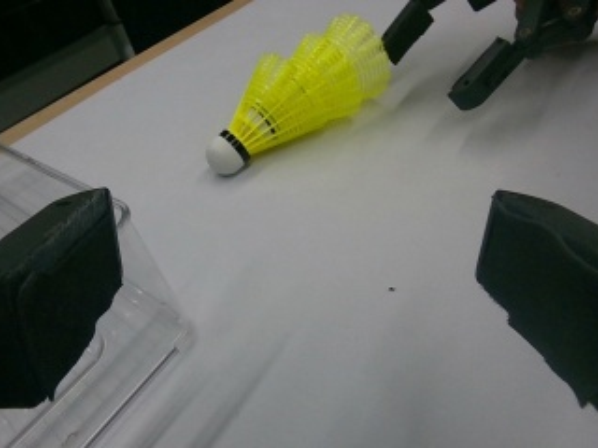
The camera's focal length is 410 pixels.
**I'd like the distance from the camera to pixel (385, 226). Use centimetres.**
22.2

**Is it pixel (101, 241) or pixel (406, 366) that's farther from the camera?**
pixel (406, 366)

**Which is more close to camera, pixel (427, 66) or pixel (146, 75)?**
pixel (427, 66)

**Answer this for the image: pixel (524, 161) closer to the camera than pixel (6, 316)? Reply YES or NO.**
NO.

